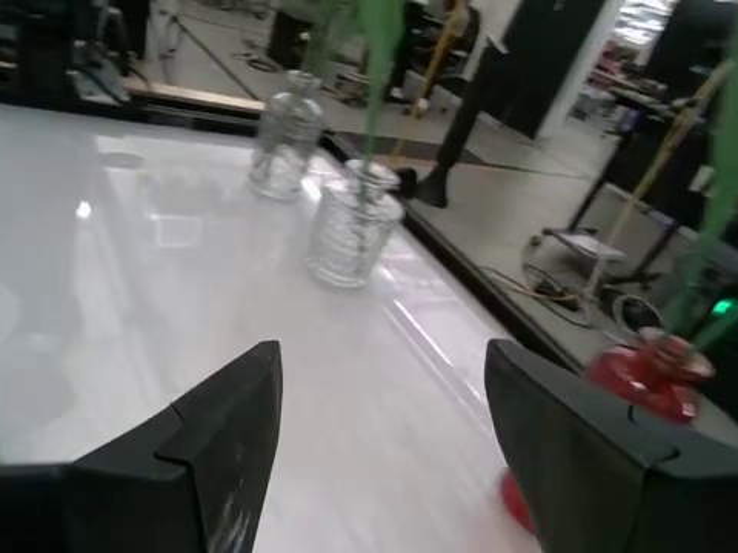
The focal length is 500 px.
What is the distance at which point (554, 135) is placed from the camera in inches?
235.75

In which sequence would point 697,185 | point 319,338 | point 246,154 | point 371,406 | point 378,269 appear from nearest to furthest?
point 371,406
point 319,338
point 378,269
point 246,154
point 697,185

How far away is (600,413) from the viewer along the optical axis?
73mm

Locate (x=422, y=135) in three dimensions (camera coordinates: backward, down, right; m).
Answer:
(-4.459, -1.251, 0.464)

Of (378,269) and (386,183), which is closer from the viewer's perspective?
(386,183)

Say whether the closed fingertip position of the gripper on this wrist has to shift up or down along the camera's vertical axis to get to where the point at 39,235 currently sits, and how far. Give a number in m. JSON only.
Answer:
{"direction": "up", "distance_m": 0.050}

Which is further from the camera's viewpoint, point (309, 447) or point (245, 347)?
point (245, 347)

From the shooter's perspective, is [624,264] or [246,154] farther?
[624,264]

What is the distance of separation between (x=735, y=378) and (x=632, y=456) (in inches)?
109.54

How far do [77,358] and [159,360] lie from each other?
4.6 cm

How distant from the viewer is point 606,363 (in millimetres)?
265

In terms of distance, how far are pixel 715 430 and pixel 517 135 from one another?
443.1cm

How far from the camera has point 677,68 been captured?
267.0cm

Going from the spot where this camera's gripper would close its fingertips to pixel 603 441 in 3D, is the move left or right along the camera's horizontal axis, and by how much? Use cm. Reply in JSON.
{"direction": "right", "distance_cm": 2.7}

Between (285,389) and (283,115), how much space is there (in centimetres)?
30.9

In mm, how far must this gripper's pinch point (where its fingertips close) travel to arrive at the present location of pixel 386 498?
204

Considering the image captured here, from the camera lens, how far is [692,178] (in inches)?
120.57

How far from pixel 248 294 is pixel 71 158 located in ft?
0.818

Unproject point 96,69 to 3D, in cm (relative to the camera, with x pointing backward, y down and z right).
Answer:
(-56.3, -24.3, -32.1)

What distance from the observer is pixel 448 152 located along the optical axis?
317.9 cm

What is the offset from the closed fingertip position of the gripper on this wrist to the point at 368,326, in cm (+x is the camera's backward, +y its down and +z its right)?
(-30.6, 2.3, -0.6)

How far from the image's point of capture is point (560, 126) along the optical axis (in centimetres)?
589.2

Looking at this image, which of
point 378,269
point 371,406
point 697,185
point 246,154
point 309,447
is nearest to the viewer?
point 309,447

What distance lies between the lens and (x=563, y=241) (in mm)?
3139

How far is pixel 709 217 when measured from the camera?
22.1 centimetres

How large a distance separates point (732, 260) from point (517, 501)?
2.775m

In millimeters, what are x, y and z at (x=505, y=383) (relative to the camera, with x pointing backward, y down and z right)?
(-97, 20, 26)
